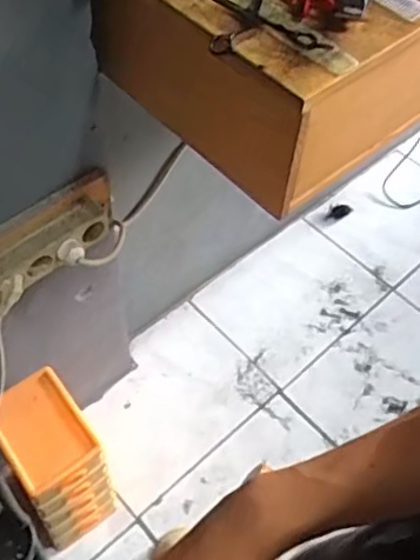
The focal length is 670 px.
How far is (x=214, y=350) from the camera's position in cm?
148.0

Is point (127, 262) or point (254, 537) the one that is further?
point (127, 262)

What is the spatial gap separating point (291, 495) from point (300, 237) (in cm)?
124.9

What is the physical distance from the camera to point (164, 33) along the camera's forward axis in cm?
69.5

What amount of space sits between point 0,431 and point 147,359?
1.462 feet

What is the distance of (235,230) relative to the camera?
4.609 ft

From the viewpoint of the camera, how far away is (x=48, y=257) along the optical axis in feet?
2.918

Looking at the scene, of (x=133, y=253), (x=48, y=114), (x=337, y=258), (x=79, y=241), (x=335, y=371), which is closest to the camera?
(x=48, y=114)

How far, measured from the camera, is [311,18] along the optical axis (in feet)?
2.261

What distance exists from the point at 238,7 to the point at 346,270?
0.998 m

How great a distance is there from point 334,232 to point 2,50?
108.2cm

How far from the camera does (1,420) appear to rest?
3.483 feet

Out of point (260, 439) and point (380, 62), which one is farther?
point (260, 439)

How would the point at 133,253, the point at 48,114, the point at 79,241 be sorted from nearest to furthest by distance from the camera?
the point at 48,114 → the point at 79,241 → the point at 133,253

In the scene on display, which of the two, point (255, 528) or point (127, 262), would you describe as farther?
point (127, 262)

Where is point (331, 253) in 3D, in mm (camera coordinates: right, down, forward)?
(291, -65, 1609)

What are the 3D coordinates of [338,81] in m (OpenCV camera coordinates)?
(0.126, -0.195, 0.645)

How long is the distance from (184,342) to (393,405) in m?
0.459

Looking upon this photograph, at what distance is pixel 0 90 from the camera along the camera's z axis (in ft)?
2.484

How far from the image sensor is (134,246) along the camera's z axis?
1.315m

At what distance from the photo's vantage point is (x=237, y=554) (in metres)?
0.386

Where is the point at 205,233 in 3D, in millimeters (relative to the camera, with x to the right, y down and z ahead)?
(-10, -96, 1373)

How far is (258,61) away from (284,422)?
899 millimetres
